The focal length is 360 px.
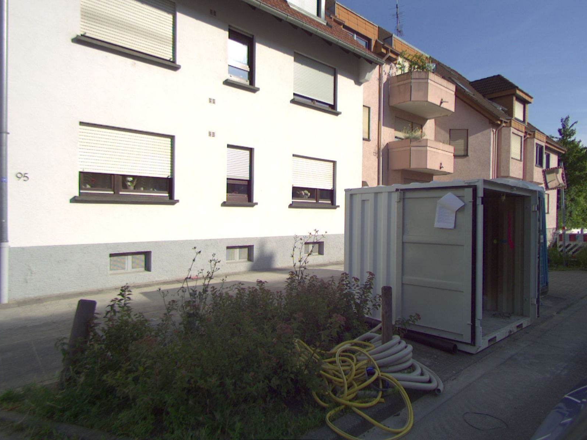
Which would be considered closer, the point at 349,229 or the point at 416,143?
the point at 349,229

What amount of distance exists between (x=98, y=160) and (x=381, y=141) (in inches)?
466

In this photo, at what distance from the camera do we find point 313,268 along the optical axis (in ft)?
31.1

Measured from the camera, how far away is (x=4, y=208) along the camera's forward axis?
18.2 feet

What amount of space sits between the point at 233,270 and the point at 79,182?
372 cm

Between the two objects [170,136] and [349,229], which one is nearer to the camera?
[349,229]

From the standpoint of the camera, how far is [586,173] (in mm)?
29340

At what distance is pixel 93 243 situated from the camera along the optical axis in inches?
258

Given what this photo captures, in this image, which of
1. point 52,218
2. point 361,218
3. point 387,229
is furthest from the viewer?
point 52,218

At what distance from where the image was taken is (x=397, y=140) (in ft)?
52.2

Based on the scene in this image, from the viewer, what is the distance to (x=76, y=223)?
21.0ft

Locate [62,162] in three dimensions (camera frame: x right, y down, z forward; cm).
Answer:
(-403, -97, 623)

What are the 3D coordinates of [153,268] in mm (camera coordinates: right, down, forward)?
(-2835, 952, 7335)

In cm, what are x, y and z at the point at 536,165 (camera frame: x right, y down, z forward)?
(1455, -314, 2216)

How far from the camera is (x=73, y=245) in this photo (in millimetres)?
6361

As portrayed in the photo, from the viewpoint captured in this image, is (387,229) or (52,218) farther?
(52,218)

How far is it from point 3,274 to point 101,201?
185cm

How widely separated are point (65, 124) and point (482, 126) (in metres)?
18.9

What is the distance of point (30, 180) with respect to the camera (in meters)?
5.93

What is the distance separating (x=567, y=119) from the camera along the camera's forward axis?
32016mm

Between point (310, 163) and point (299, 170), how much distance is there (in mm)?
413

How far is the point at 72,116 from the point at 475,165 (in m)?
18.4

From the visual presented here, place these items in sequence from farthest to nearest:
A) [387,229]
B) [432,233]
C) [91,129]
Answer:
[91,129]
[387,229]
[432,233]
